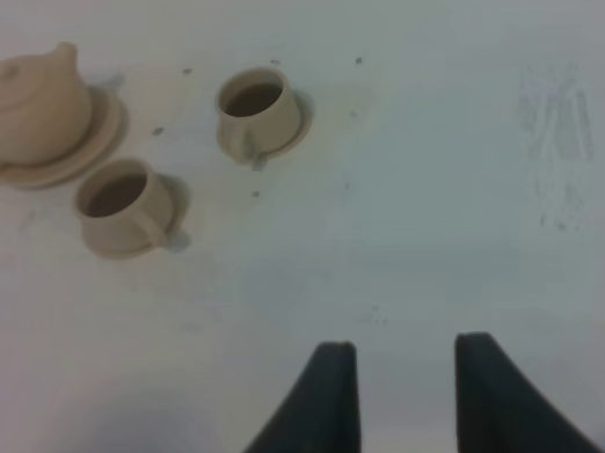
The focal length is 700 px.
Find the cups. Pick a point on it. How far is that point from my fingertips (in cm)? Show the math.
Where the fingertips would meet: at (395, 373), depth ≈ 12.0 cm
Cups: at (116, 207), depth ≈ 48.9 cm
Forward = object depth − fingertip depth = 48.9 − 12.0 = 36.9 cm
Right of the fingertips ≈ -18.0 cm
Down from the fingertips ≈ -2.1 cm
Total distance = √(forward² + right² + down²) = √(36.9² + (-18.0)² + (-2.1)²) = 41.1 cm
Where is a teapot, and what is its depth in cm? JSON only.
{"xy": [41, 103], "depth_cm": 52.2}
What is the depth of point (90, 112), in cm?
57.7
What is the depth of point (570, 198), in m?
0.457
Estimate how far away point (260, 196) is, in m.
0.507
